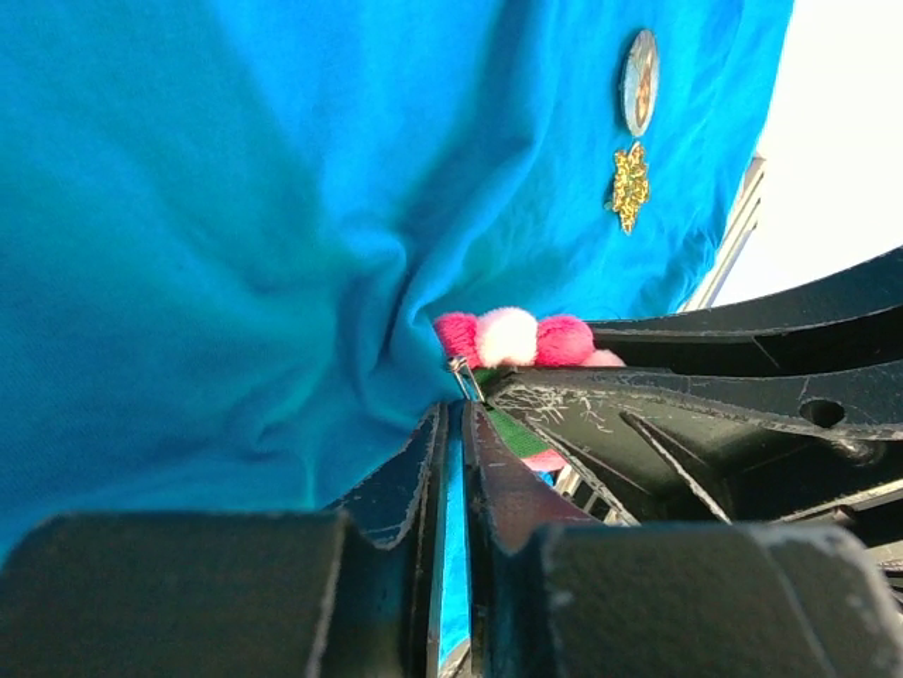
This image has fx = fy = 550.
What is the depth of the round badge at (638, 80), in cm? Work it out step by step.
Physical span ≈ 4.4 cm
Endpoints: (638, 31), (638, 137)
Span in pixels = 137 - 31 = 106 px
Depth = focal length × physical span / span in pixels = 550 × 4.4 / 106 = 22.8 cm
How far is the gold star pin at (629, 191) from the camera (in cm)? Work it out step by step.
Physical span ≈ 4.2 cm
Endpoints: (624, 230), (636, 144)
Span in pixels = √((636 - 624)² + (230 - 144)²) = 87 px
Depth = focal length × physical span / span in pixels = 550 × 4.2 / 87 = 26.6 cm
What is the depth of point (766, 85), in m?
0.385
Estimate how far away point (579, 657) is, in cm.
3.1
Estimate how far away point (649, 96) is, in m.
0.253
